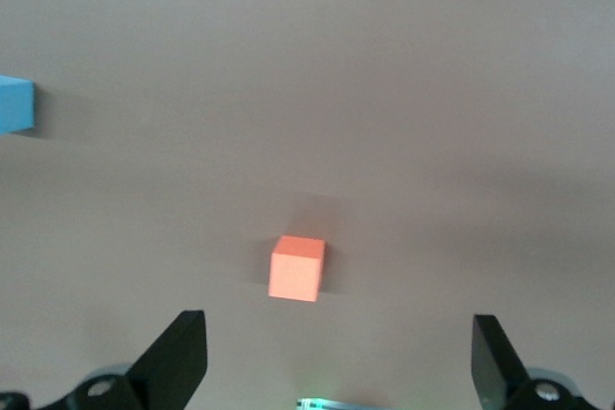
How far do the fingertips need to slide left or right to match up with the orange block at (295, 255) in centimeters?
Left 8.5cm
If the hand keeps moving straight where it points, how far until the fingertips are level with the orange block at (295, 255) in centimeters?
~41.3cm
